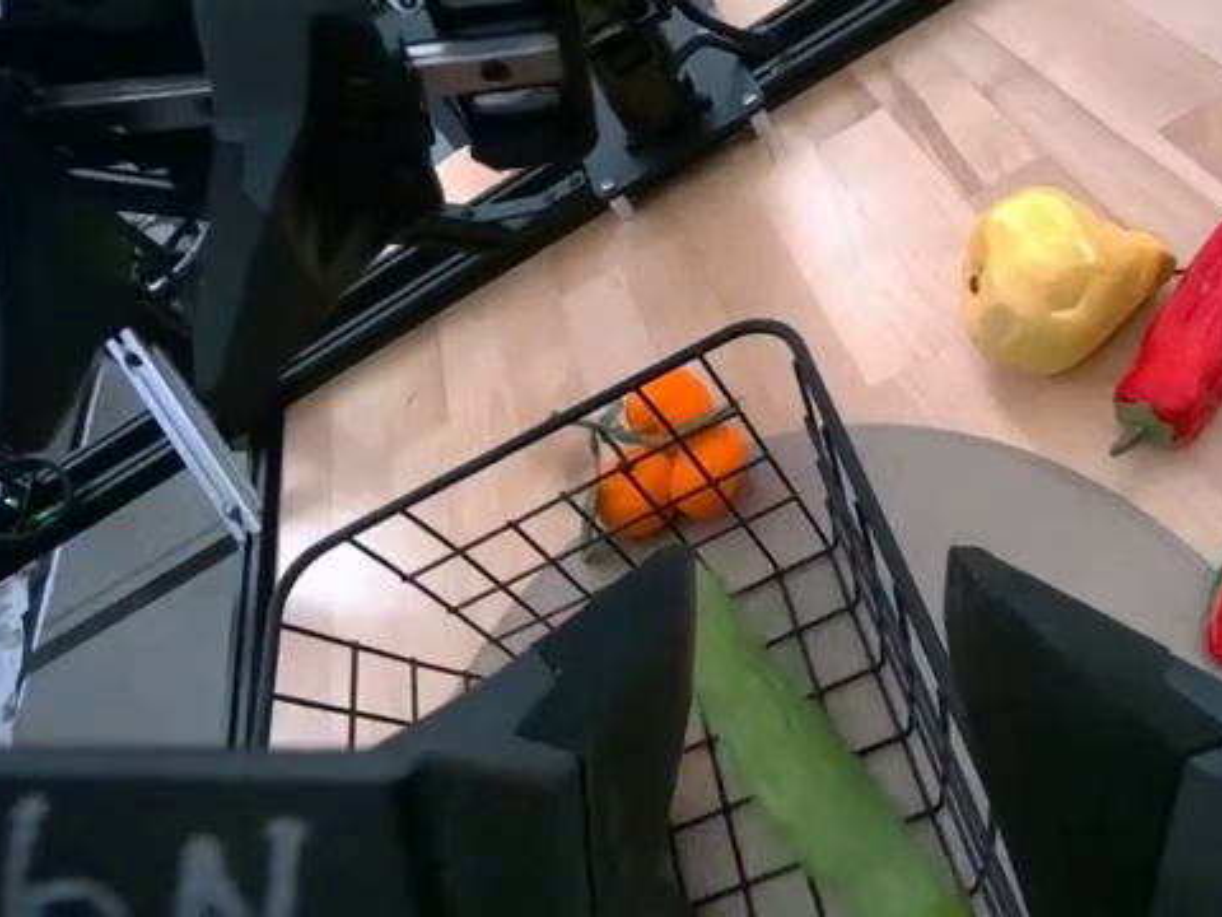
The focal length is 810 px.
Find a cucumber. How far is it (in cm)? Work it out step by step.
Pixel: (823, 801)
Opposite edges: (758, 804), (840, 739)
Size in pixels = √((840 − 758)² + (804 − 739)²) = 105 px
Physical size ≈ 4.0 cm
Distance from the camera = focal length × physical size / size in pixels = 810 × 4.0 / 105 = 30.9 cm
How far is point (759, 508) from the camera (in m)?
0.399
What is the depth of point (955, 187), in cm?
46.0
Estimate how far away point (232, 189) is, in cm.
15.3
